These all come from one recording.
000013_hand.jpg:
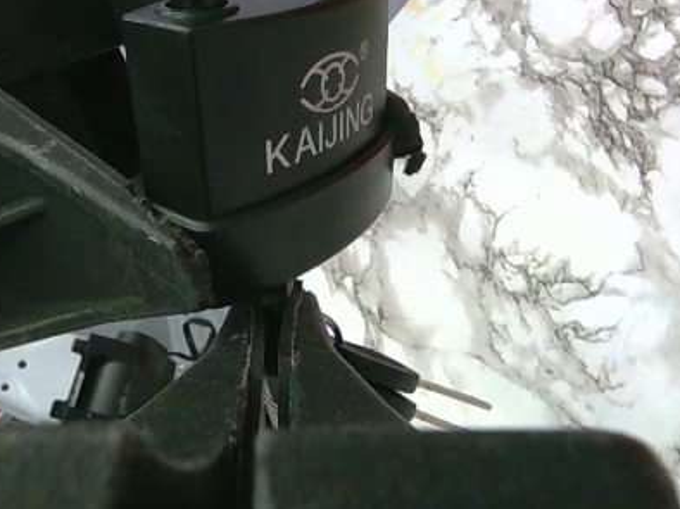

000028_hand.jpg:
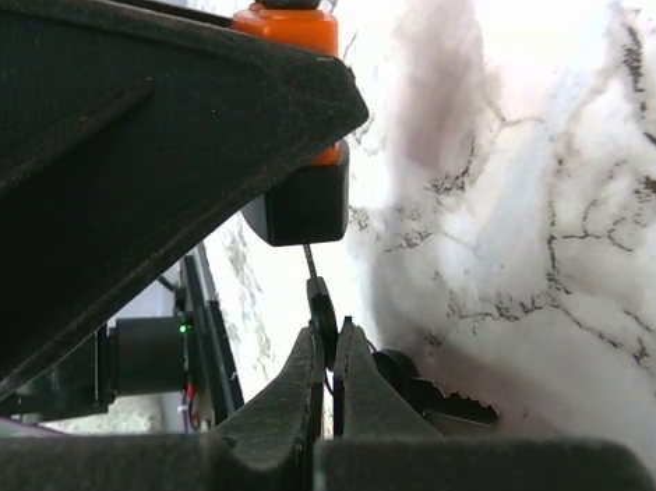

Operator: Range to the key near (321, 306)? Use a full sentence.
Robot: The key near (321, 306) sits 13.9 cm from the camera.
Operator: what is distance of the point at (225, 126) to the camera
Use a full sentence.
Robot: The z-distance from the camera to the point at (225, 126) is 9.1 cm.
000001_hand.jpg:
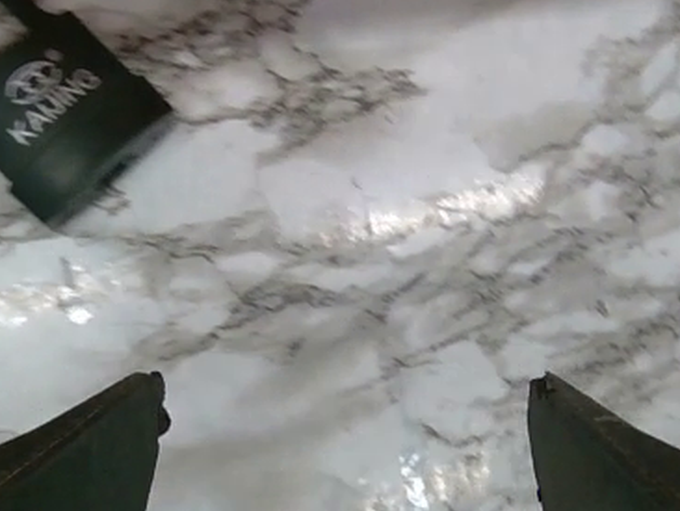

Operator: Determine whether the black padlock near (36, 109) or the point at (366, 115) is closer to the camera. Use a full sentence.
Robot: Between the point at (366, 115) and the black padlock near (36, 109), the nearer to the camera turns out to be the black padlock near (36, 109).
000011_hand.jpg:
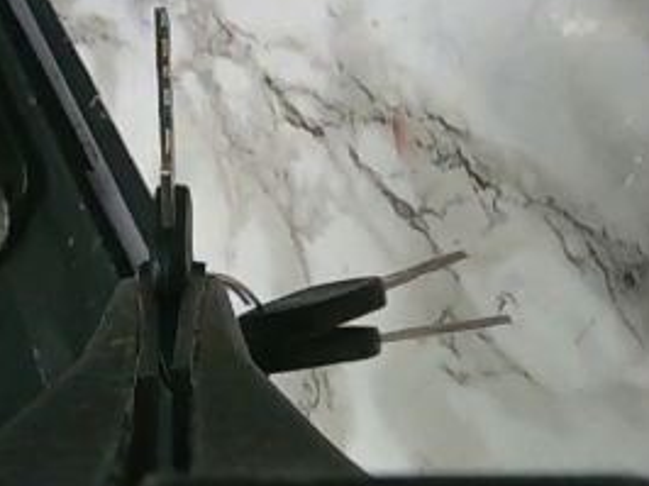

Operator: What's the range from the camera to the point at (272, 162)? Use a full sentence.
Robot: The camera's distance to the point at (272, 162) comes out to 27.3 cm.
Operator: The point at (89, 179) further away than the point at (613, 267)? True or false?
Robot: True
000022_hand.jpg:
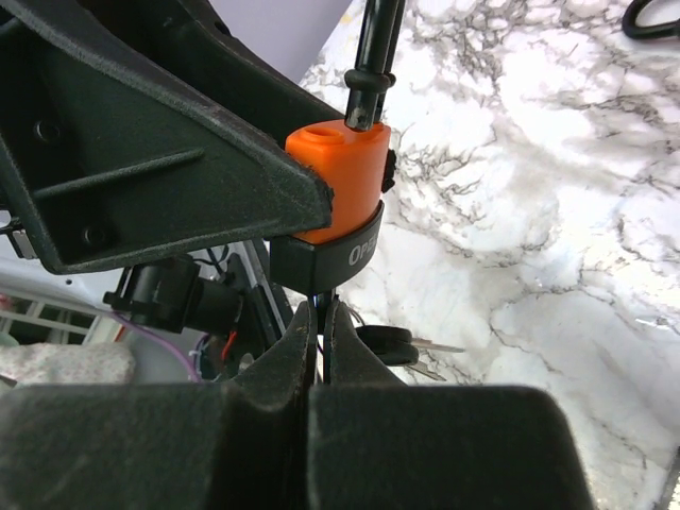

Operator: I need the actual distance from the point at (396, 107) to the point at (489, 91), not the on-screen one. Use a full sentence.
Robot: The distance separating the point at (396, 107) and the point at (489, 91) is roughly 11.1 cm.
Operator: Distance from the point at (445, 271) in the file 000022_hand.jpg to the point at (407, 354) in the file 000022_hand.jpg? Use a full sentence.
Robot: A string stretched from the point at (407, 354) in the file 000022_hand.jpg to the point at (445, 271) in the file 000022_hand.jpg would measure 16.9 cm.
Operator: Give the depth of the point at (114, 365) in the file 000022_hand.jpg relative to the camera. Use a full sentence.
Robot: The camera sees the point at (114, 365) in the file 000022_hand.jpg at a depth of 70.9 cm.
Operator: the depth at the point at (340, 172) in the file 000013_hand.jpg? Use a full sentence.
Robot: The point at (340, 172) in the file 000013_hand.jpg is at a depth of 12.3 cm.
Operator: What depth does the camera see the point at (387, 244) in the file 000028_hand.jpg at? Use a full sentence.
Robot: The photo places the point at (387, 244) in the file 000028_hand.jpg at a depth of 15.6 cm.
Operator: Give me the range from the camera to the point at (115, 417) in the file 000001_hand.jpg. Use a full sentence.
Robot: The z-distance from the camera to the point at (115, 417) in the file 000001_hand.jpg is 12.5 cm.
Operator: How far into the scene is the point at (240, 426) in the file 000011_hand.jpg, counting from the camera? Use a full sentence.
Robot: The point at (240, 426) in the file 000011_hand.jpg appears at a camera distance of 9.0 cm.
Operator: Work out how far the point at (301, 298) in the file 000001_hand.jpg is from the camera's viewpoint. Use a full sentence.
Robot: The point at (301, 298) in the file 000001_hand.jpg sits 27.4 cm from the camera.
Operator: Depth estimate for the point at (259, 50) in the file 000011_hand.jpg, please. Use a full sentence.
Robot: The distance between the lens and the point at (259, 50) in the file 000011_hand.jpg is 27.6 cm.
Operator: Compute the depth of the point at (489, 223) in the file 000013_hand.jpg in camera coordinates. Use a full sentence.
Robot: The camera is separated from the point at (489, 223) in the file 000013_hand.jpg by 46.8 cm.
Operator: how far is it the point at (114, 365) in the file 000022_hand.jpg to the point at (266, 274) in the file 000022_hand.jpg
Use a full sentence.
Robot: From the point at (114, 365) in the file 000022_hand.jpg to the point at (266, 274) in the file 000022_hand.jpg it is 38.8 cm.
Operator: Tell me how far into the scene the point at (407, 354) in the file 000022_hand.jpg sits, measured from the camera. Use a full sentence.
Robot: The range from the camera to the point at (407, 354) in the file 000022_hand.jpg is 15.8 cm.
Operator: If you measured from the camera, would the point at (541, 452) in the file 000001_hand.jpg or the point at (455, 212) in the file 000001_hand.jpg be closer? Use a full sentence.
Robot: Weighing the point at (541, 452) in the file 000001_hand.jpg against the point at (455, 212) in the file 000001_hand.jpg for camera distance, the nearer is the point at (541, 452) in the file 000001_hand.jpg.
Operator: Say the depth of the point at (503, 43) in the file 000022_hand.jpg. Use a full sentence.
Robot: The point at (503, 43) in the file 000022_hand.jpg appears at a camera distance of 35.0 cm.
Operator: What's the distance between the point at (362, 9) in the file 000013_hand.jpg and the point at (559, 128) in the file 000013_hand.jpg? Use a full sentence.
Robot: The point at (559, 128) in the file 000013_hand.jpg lies at a distance from the point at (362, 9) in the file 000013_hand.jpg of about 37.8 cm.
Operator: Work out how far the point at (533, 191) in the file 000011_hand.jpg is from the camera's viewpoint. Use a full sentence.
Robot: The photo places the point at (533, 191) in the file 000011_hand.jpg at a depth of 21.2 cm.
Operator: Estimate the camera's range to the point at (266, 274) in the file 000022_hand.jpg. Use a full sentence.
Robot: The distance from the camera to the point at (266, 274) in the file 000022_hand.jpg is 51.8 cm.
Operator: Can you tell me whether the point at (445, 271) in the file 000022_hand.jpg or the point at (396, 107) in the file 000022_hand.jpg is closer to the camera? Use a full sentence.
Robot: Of the point at (445, 271) in the file 000022_hand.jpg and the point at (396, 107) in the file 000022_hand.jpg, the one in front from the camera's view is the point at (445, 271) in the file 000022_hand.jpg.
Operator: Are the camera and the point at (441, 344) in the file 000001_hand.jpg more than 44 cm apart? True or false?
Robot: False
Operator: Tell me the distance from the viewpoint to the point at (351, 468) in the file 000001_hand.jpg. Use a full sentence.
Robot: The photo places the point at (351, 468) in the file 000001_hand.jpg at a depth of 27.4 cm.
